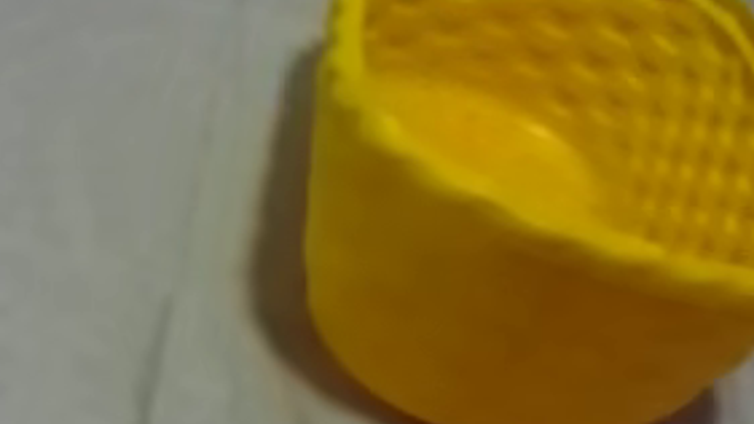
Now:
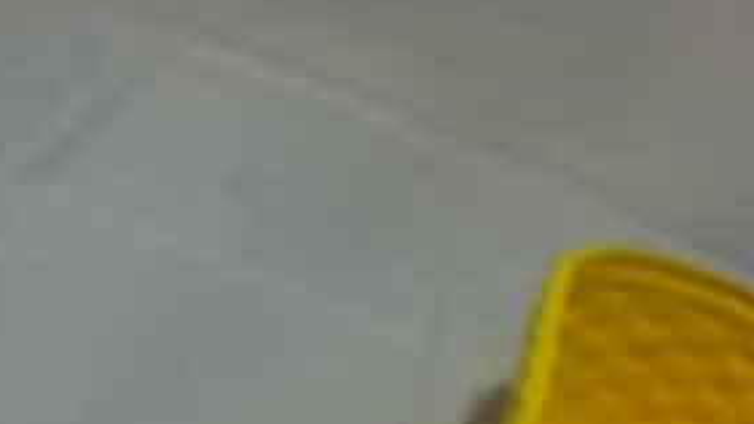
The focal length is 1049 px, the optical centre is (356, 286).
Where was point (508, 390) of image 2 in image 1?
[327, 49]
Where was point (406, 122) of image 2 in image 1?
out of view
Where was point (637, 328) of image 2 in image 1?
out of view
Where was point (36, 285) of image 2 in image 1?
out of view
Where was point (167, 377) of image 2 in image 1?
out of view
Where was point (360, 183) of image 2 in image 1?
out of view
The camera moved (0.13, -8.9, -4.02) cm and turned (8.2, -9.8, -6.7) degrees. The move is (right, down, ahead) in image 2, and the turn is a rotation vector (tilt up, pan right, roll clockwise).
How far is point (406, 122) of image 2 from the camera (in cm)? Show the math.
In image 1: out of view, so can't triangulate
Depth by eye ~ 67.2 cm
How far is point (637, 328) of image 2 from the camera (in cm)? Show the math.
In image 1: out of view, so can't triangulate
Depth by eye ~ 46.8 cm
